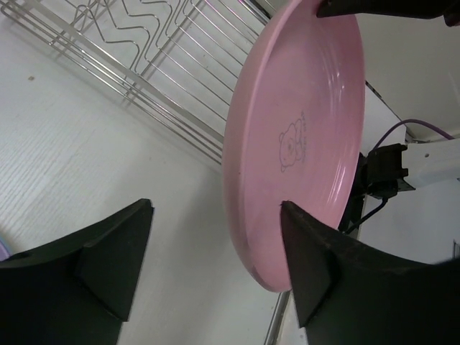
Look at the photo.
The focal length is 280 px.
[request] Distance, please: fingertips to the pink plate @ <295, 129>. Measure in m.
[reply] 0.100 m
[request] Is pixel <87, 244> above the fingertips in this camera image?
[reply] no
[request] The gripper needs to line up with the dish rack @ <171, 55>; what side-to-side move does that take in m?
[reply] 0.086 m left
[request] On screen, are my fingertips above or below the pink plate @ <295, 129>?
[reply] below
